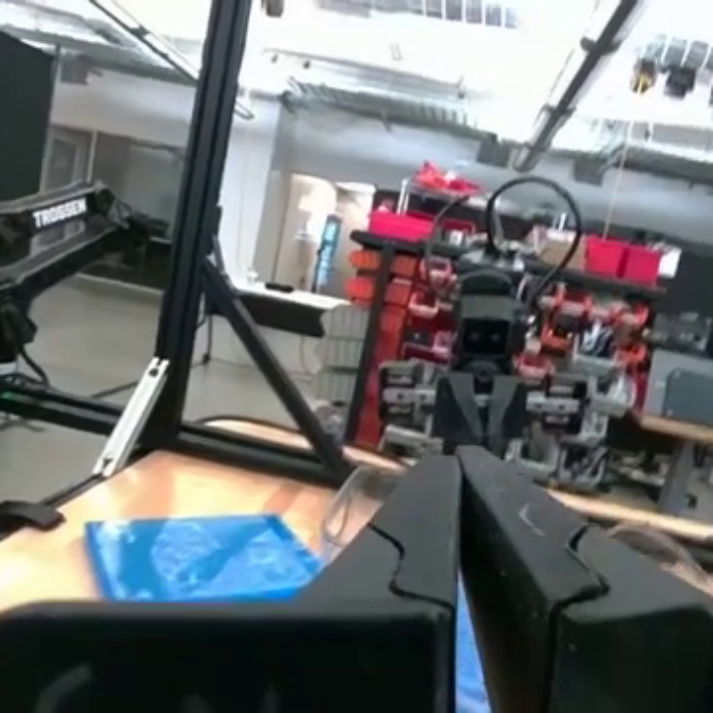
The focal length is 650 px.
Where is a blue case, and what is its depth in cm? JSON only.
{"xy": [234, 557], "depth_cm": 51.8}
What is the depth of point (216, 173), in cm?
72.5
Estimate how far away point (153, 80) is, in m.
4.429
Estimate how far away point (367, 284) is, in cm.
273.7
